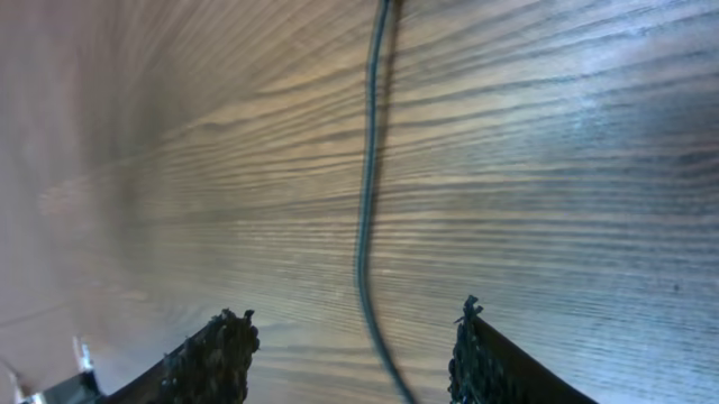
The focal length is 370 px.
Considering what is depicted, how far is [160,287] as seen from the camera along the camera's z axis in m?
0.411

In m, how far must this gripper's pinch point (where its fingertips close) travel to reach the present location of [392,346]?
0.125

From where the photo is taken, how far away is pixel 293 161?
222 mm

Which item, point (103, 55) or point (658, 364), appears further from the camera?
point (103, 55)

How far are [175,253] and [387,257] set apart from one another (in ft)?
0.850

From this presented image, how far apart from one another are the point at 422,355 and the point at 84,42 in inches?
17.74

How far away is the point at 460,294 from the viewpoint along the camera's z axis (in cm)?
17.3

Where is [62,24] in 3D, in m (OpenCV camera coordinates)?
(-0.334, -0.200, 0.410)

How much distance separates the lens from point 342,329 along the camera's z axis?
9.11 inches

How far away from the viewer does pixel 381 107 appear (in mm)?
176

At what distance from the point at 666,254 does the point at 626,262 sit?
12 millimetres

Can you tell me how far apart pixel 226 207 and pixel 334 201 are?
11.5 centimetres

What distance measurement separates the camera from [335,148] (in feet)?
0.657

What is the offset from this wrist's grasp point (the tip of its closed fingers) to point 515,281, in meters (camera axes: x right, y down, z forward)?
(0.068, 0.000, 0.060)

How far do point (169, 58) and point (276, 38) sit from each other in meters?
0.129

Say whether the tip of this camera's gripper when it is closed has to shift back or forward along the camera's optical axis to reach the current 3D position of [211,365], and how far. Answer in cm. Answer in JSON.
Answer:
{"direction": "back", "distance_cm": 2.5}

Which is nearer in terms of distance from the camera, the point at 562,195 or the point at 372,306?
the point at 562,195

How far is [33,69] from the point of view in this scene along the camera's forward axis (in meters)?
0.524

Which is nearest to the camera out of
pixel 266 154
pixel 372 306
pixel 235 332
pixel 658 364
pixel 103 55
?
pixel 235 332

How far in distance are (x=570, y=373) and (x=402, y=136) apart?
0.124 m

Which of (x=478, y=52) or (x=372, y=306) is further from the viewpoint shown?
(x=372, y=306)

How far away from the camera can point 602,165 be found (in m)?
0.126

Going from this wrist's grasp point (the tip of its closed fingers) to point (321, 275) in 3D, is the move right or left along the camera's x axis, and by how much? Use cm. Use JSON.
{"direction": "left", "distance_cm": 2.2}

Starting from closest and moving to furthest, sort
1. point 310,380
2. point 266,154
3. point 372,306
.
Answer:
point 372,306 < point 266,154 < point 310,380

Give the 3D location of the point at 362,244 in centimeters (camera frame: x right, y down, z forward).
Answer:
(0.3, 2.4, 20.4)

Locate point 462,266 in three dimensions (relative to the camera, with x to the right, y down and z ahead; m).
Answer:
(0.049, 0.031, 0.168)

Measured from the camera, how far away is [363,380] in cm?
23.1
